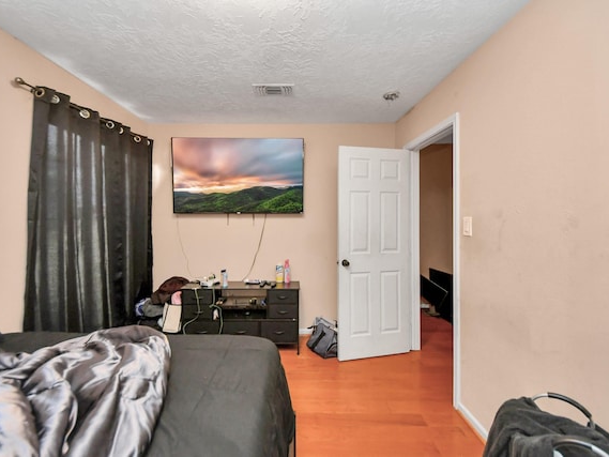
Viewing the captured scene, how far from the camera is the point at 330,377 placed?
235cm

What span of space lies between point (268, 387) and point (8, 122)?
7.19 feet

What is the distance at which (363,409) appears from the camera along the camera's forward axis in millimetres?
1939

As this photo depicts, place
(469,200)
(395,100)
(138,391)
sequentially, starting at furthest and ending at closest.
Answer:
(395,100) > (469,200) > (138,391)

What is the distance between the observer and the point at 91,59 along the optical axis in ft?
6.06

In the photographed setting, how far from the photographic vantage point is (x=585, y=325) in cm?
117

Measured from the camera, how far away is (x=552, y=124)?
131 centimetres

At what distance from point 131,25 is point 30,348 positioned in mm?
1798

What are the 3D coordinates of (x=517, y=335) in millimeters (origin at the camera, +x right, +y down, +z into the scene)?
(1145, 579, 1501)

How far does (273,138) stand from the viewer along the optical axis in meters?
3.07

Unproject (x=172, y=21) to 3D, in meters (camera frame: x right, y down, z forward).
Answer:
(-0.77, -1.20, 1.52)

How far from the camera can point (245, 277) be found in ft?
10.4

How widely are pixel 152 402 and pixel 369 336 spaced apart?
229cm

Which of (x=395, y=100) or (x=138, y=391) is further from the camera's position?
(x=395, y=100)

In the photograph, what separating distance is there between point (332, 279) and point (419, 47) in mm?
2326

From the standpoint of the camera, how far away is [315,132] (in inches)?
125

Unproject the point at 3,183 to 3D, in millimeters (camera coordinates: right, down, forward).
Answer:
(-1852, -276, 1566)

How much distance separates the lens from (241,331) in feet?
9.00

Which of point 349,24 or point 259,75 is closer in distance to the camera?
point 349,24

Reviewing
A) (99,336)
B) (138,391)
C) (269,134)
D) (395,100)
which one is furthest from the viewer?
(269,134)

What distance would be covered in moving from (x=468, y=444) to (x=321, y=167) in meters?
2.66

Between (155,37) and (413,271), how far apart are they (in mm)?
2940

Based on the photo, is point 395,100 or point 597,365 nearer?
point 597,365
